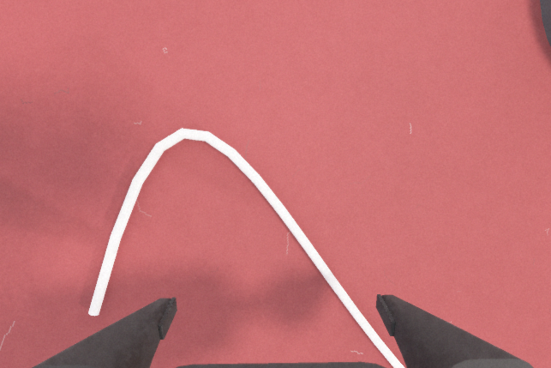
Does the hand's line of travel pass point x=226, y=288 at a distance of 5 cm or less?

Yes

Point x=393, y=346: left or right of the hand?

Right

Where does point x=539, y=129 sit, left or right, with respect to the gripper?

Right

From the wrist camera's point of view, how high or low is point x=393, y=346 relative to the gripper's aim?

Down by 4 cm

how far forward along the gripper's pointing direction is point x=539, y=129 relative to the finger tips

6 cm

